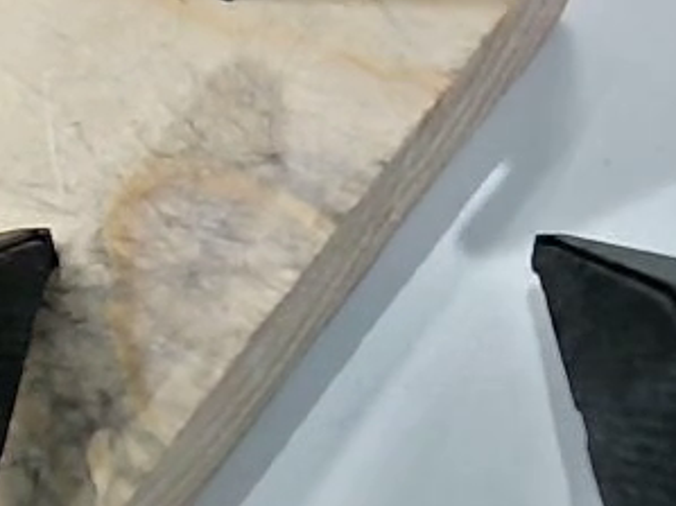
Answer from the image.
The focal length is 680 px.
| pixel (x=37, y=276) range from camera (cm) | 9.0 |
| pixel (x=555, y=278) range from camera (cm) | 8.9 |
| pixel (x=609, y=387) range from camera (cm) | 8.3 |
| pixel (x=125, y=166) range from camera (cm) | 9.9 |
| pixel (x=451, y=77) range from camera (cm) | 9.9 |
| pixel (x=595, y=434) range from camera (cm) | 8.5 |
